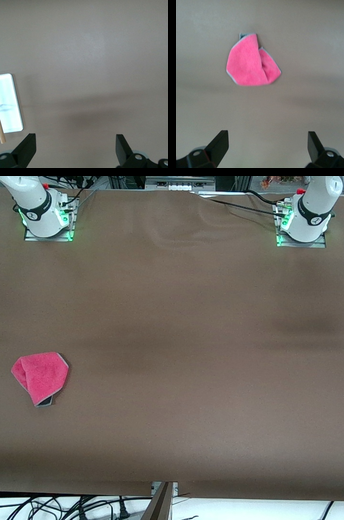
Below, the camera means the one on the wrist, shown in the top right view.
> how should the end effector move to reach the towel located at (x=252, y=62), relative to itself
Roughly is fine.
In the end effector's own frame, reaching the towel located at (x=252, y=62) takes a move of 0.07 m left, 0.10 m up and 0.31 m forward.
